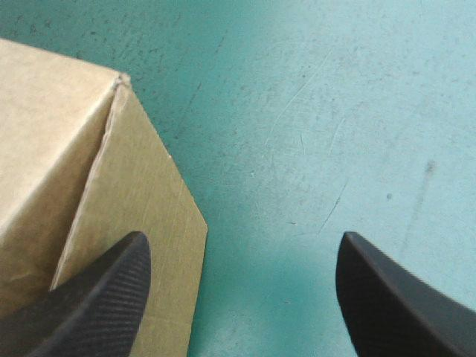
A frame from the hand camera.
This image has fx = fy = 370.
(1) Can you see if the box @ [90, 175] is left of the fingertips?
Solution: yes
